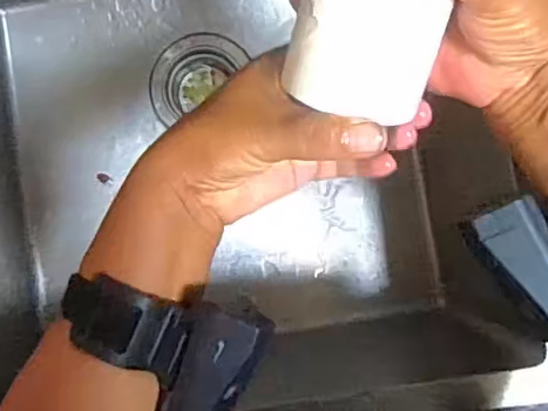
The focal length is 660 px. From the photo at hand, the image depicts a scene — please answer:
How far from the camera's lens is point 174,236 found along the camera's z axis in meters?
0.325

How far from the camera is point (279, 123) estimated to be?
1.002 ft

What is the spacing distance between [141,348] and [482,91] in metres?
0.207

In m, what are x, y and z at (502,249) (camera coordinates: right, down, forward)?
(0.100, 0.018, 0.316)

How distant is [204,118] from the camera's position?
325 millimetres

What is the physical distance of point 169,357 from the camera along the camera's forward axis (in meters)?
0.323

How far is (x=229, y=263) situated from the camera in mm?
667

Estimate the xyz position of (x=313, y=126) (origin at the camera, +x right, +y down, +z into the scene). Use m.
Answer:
(0.016, -0.037, 0.299)

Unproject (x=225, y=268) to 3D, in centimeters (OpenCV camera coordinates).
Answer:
(-5.2, 6.0, 66.4)

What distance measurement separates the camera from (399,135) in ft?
1.108

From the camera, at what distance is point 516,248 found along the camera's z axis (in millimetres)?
316

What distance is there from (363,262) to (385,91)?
38.4cm

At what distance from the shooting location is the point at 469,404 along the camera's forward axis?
0.533 meters

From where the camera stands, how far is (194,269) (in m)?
0.336
